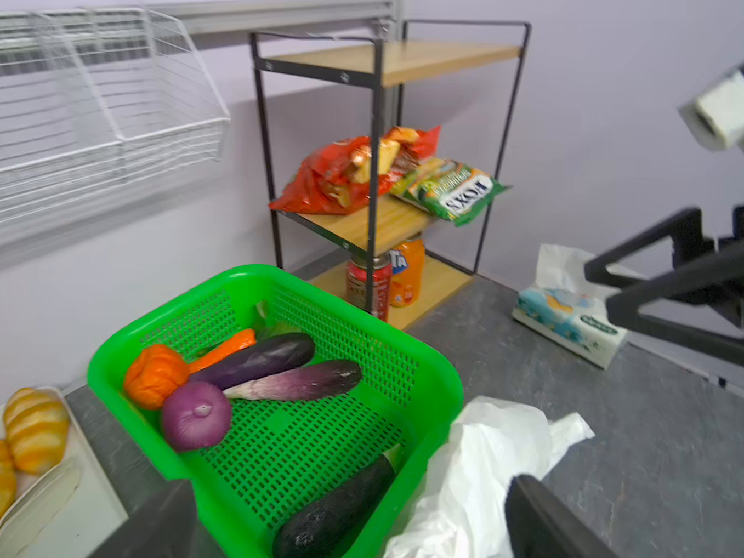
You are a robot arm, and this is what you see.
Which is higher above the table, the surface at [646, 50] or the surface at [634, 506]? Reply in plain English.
The one that's higher is the surface at [646, 50].
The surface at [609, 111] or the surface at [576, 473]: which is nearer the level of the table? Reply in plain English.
The one that's lower is the surface at [576, 473].
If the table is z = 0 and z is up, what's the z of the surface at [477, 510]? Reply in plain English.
Measured up from the table, the surface at [477, 510] is at 17.0 cm.
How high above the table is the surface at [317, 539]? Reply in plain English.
Measured up from the table, the surface at [317, 539] is at 3.7 cm.
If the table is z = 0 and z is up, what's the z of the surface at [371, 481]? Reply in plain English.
Measured up from the table, the surface at [371, 481] is at 3.2 cm.
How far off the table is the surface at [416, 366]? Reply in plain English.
Measured up from the table, the surface at [416, 366] is at 7.9 cm.
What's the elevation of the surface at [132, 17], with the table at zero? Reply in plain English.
Relative to the table, the height of the surface at [132, 17] is 38.3 cm.
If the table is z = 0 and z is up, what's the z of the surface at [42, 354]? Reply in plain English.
Relative to the table, the height of the surface at [42, 354] is 4.2 cm.
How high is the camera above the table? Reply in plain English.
The camera is 39.7 cm above the table.
